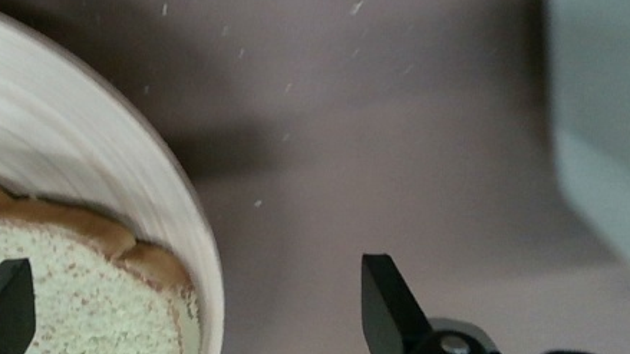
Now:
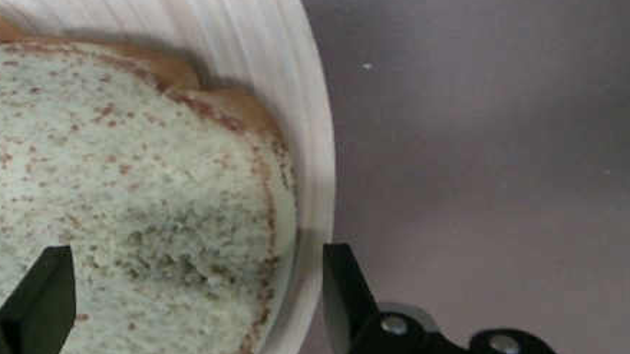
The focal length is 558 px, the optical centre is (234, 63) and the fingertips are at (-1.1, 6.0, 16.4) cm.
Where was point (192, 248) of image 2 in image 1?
[130, 351]
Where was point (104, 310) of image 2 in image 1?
out of view
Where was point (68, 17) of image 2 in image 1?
[40, 184]
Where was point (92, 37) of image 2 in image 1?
[58, 200]
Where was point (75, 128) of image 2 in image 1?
[50, 274]
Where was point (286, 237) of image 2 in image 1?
[191, 348]
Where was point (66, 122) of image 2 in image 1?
[44, 270]
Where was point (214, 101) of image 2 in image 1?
[143, 268]
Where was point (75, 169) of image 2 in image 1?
[51, 298]
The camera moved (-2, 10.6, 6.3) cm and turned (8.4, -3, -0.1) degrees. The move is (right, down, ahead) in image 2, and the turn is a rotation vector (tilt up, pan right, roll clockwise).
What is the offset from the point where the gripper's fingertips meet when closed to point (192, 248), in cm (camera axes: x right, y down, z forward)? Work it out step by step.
Match in image 1: (130, 351)
Lens distortion: small
Corrected for the turn = (130, 351) rotated by (-8.4, 3, 0.1) degrees = (151, 461)
Parallax in y = 461 − 248 = 213 px
Pixels from centre = 461 − 63 = 398 px
Depth = (focal length × move down − pixels from centre × move ahead) ÷ parallax = (558 × 10.6 − 398 × 6.3) ÷ 213 = (5914.8 − 2507.4) ÷ 213 = 3407.4 ÷ 213 = 16.0 cm
Right of the camera = (x − centre x) × depth ÷ focal length = (192 − 234) × 16.0 ÷ 558 = -1.2 cm
Down from the camera = (y − centre y) × depth ÷ focal length = (248 − 63) × 16.0 ÷ 558 = 5.3 cm
Offset = (right, down, depth) − fingertips = (-1.2, 5.3, 16.0) − (-1.1, 6.0, 16.4) = (-0.1, -0.7, -0.4) cm
Would closing now pinch that exact spot? yes
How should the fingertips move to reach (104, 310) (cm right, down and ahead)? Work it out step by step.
Match in image 1: out of view, so can't triangulate
Depth by eye ≈ 17.5 cm
Right of the camera = (x − centre x) × depth ÷ focal length = (104 − 234) × 17.5 ÷ 558 = -4.1 cm
Down from the camera = (y − centre y) × depth ÷ focal length = (310 − 63) × 17.5 ÷ 558 = 7.7 cm
Offset = (right, down, depth) − fingertips = (-4.1, 7.7, 17.5) − (-1.1, 6.0, 16.4) = (-3.0, 1.7, 1.1) cm
Would closing now pinch that exact spot? no
